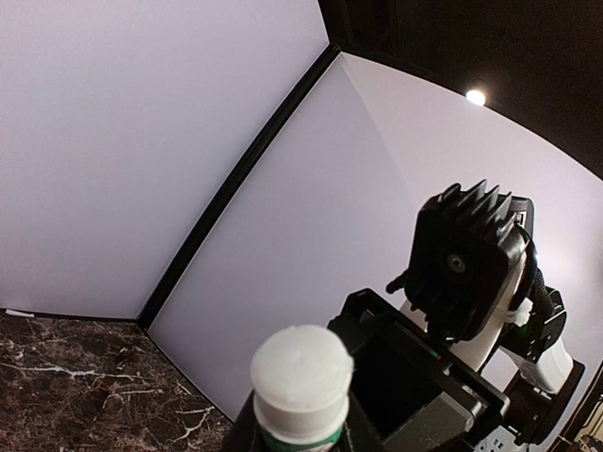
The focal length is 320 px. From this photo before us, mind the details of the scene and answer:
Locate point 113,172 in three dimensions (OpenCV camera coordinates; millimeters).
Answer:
(-335, -102, 532)

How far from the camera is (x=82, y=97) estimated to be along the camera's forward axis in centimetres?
40.6

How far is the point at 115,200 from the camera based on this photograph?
0.567 m

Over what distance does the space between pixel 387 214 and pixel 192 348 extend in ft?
1.910

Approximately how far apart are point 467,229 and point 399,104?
76.6 centimetres

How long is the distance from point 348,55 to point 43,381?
3.380 ft

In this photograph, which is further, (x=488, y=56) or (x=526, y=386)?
(x=488, y=56)

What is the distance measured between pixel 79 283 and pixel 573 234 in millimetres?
1086

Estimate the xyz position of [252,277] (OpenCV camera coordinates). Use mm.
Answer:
(-100, 119, 762)

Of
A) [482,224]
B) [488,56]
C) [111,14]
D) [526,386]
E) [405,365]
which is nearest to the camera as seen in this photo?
[482,224]

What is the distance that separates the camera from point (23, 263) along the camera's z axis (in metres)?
0.435

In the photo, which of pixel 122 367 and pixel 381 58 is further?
pixel 381 58

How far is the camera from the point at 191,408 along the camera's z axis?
56.5 cm

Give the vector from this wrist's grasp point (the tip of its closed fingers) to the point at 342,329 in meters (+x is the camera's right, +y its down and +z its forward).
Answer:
(0.020, -0.008, 0.048)

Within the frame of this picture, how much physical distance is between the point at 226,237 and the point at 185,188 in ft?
0.557

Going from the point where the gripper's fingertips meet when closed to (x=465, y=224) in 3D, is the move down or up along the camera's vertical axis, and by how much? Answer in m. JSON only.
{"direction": "up", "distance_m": 0.055}

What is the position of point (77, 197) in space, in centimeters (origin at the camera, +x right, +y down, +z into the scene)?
(-38.8, -5.4, 49.0)

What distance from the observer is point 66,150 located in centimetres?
42.8

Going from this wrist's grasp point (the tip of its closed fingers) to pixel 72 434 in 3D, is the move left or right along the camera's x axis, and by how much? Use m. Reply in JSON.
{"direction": "left", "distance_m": 0.309}

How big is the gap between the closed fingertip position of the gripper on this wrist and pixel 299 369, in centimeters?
5.1

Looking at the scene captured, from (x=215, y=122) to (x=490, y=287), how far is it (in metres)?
0.692

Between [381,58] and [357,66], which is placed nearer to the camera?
[357,66]

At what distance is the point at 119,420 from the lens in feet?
1.319

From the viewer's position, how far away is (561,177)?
0.573m

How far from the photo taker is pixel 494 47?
1792 mm

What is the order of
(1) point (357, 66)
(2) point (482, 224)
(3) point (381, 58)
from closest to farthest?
(2) point (482, 224), (1) point (357, 66), (3) point (381, 58)

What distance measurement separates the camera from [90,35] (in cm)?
35.7
